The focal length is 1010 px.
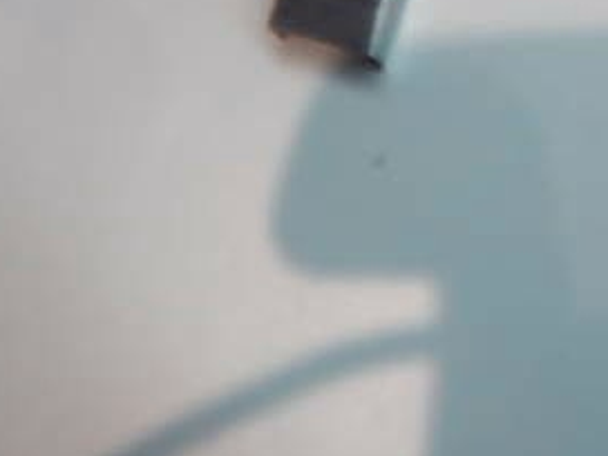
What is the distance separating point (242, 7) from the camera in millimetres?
120

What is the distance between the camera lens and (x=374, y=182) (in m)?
0.115

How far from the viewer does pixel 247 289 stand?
11.8 cm

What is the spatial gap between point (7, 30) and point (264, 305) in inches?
1.77

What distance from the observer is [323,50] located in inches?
4.62

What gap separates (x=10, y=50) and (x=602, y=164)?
70 mm

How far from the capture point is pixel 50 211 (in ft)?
0.406

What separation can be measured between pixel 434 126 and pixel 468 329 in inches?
0.91

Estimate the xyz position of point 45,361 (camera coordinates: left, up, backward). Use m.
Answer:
(0.030, -0.016, -0.123)

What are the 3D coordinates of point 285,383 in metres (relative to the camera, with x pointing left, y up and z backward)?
(0.002, -0.018, -0.116)

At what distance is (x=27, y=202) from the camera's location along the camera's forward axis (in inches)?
4.90

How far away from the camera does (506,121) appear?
0.112m

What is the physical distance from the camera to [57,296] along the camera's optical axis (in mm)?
123

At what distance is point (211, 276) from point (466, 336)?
1.19 inches

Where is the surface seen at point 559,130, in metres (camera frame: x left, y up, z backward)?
(-0.028, 0.011, -0.111)

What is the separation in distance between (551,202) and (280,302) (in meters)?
0.033

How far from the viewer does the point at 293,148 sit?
0.117m
